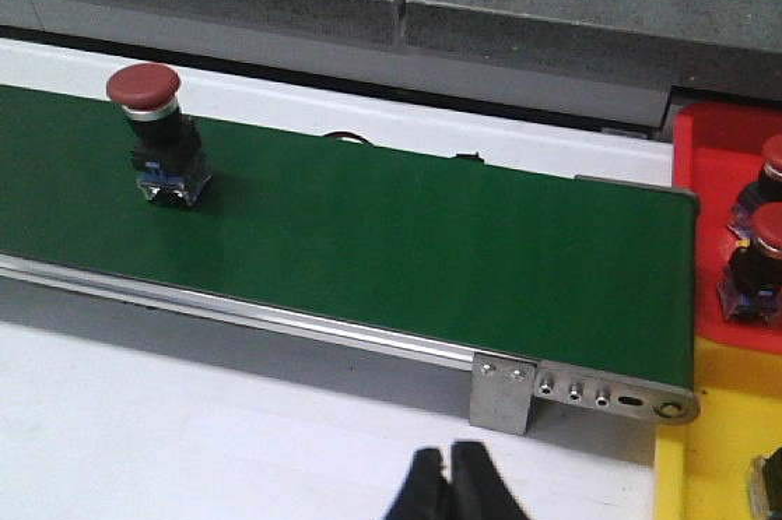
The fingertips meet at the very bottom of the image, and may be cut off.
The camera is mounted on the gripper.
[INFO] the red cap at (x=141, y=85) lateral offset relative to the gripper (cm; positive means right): -16
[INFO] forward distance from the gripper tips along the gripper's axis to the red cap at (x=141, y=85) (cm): 28
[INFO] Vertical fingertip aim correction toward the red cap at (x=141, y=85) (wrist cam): up
